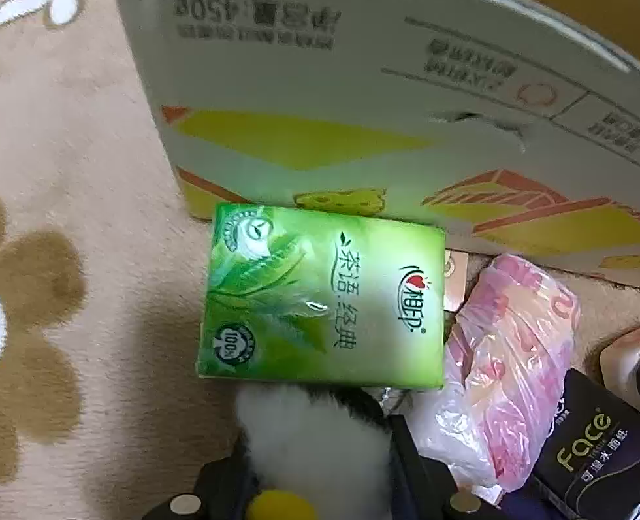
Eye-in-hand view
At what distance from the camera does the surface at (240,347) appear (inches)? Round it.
4 in

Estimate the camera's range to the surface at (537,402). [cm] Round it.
12 cm

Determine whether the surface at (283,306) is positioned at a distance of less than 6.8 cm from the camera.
No

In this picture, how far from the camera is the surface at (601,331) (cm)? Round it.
16 cm

